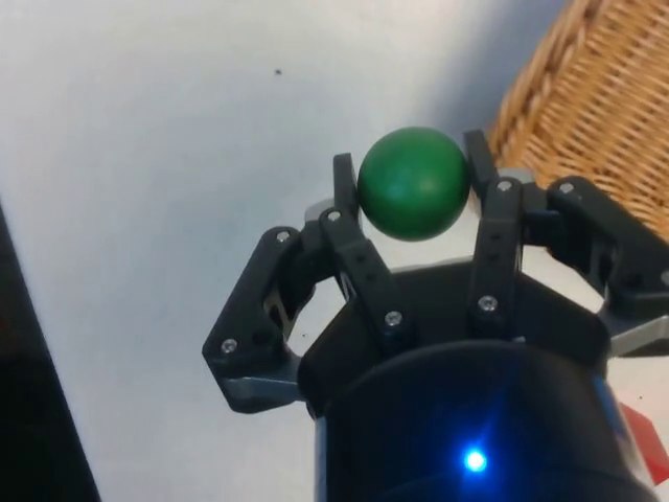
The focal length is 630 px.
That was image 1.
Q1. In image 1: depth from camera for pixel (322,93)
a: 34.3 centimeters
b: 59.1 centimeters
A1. a

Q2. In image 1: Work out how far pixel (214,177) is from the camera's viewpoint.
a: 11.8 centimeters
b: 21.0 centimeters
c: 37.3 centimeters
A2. c

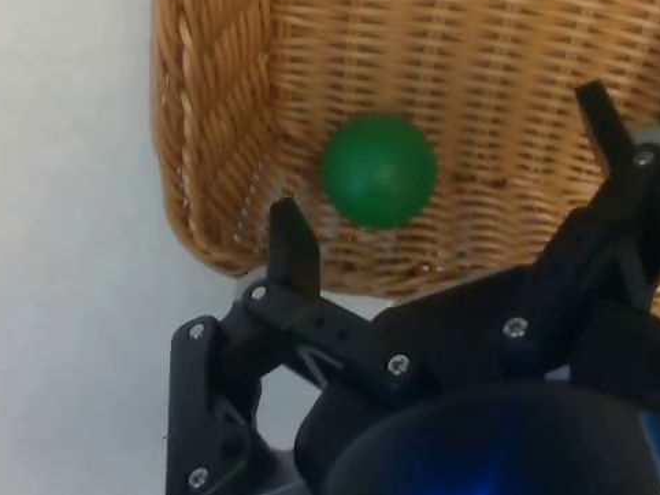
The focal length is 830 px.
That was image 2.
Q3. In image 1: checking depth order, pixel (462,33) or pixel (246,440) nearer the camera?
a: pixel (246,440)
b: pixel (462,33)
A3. b

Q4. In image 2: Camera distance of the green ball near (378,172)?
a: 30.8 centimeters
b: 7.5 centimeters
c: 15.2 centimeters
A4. a

